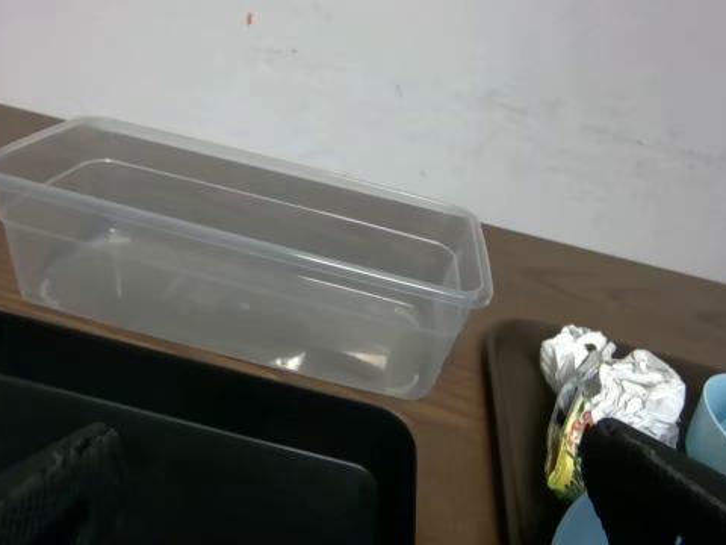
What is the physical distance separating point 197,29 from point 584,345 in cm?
49.6

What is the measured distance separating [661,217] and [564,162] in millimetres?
138

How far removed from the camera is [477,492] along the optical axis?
287 mm

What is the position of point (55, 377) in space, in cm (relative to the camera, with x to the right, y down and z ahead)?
(-17.7, 6.0, 27.6)

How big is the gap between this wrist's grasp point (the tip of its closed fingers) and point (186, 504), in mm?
186

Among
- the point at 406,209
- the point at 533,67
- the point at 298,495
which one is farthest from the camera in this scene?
the point at 533,67

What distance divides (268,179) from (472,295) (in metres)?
0.20

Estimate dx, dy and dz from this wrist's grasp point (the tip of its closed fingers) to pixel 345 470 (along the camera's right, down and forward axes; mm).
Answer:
(-7, 78, 183)

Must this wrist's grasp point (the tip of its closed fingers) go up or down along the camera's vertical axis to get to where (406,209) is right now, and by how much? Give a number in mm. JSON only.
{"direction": "up", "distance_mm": 83}

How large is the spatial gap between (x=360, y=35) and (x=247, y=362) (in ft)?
1.21

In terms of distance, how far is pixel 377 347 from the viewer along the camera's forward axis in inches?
12.29

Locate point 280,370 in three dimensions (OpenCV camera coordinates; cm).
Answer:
(-5.6, 6.7, 33.4)

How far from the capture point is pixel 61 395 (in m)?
0.28

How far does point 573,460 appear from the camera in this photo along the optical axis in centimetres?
29.6

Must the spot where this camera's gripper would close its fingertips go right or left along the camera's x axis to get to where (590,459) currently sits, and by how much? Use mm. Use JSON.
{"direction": "right", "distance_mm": 46}

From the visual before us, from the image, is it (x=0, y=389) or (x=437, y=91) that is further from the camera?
(x=437, y=91)

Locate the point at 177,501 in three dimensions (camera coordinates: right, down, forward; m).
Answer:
(-0.092, 0.114, 0.240)

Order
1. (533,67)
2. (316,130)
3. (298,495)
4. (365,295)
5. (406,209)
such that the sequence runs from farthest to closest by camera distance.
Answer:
(316,130), (533,67), (406,209), (365,295), (298,495)

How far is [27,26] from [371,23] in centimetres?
39.3

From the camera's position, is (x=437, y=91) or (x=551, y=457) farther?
(x=437, y=91)

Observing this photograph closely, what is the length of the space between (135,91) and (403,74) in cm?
31.4

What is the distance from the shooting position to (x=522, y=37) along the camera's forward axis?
50.2 centimetres

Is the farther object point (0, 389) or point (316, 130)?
point (316, 130)

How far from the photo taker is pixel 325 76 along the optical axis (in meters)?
0.54

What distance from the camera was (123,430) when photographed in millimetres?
266

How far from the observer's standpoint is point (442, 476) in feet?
0.96

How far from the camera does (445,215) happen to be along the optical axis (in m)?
0.38
